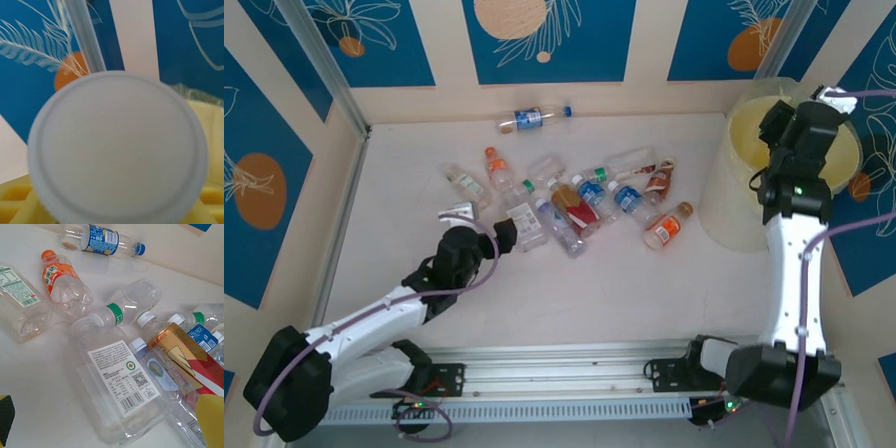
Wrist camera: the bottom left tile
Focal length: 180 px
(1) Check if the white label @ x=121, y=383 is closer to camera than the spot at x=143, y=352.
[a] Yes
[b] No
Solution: a
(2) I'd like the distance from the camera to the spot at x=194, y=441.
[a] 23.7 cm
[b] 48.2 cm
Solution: a
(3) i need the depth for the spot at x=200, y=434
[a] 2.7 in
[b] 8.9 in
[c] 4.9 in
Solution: b
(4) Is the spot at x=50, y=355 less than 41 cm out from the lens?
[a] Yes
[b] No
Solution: a
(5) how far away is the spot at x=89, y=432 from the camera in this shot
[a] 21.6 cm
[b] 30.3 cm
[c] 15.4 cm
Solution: a
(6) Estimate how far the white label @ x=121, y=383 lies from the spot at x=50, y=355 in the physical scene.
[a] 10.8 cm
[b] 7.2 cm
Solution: a
